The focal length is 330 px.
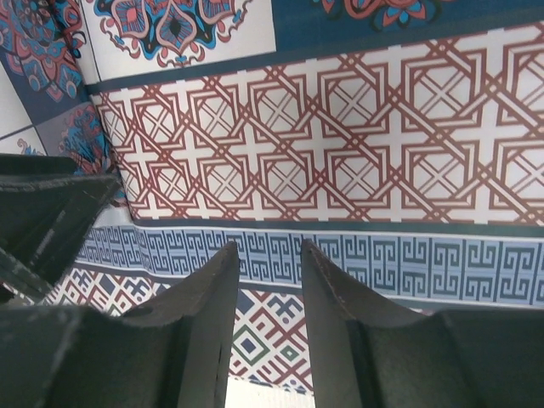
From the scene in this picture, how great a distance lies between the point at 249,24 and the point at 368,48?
0.06 m

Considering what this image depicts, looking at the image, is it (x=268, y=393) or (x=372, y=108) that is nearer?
(x=372, y=108)

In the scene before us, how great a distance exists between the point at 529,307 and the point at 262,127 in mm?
161

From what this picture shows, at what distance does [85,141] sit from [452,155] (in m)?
0.23

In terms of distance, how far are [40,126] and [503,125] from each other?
287mm

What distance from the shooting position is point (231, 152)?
0.19 meters

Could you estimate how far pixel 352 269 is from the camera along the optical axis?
187 mm

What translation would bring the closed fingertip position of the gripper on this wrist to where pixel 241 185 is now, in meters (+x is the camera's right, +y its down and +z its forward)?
(-0.017, -0.031, 0.044)

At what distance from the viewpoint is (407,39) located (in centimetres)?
14.2

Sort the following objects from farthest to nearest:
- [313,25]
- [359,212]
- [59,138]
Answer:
[59,138] > [359,212] > [313,25]

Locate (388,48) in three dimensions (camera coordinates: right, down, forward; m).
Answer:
(0.051, -0.071, 0.146)

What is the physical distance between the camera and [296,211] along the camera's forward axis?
0.613ft

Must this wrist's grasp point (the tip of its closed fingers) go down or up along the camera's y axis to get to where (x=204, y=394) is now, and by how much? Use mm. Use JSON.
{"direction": "down", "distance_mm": 26}

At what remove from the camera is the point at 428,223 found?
0.536 feet

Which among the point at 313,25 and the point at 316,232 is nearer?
the point at 313,25

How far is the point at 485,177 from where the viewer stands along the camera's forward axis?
0.15m

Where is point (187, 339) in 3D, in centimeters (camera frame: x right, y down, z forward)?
(-1.6, 2.4, 6.1)

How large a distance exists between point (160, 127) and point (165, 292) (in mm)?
140

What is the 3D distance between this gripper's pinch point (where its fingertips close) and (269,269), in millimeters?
61

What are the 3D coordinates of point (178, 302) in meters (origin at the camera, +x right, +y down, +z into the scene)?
(-0.023, 0.023, 0.081)

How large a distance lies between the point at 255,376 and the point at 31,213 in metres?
0.18

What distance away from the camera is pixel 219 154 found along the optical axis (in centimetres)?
19.2

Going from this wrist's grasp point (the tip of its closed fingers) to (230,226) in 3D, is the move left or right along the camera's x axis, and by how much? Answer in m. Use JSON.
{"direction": "left", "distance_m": 0.025}

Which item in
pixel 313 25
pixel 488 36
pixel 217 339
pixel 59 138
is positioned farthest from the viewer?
pixel 59 138

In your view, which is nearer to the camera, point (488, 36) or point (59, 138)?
point (488, 36)

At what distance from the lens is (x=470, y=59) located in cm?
13.6

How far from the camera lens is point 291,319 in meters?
0.21
